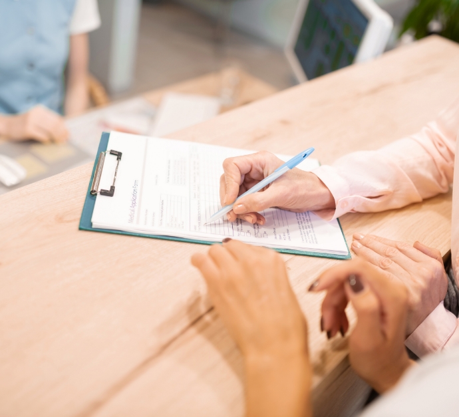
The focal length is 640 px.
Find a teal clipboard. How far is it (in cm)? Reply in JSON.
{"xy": [92, 201], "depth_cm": 67.9}
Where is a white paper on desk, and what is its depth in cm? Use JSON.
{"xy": [193, 198], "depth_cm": 71.3}
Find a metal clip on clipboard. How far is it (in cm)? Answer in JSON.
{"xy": [100, 174], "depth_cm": 70.2}
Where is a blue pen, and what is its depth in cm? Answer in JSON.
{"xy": [265, 182], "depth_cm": 69.0}
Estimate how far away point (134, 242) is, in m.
0.655
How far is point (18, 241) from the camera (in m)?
0.634
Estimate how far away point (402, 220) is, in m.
0.770
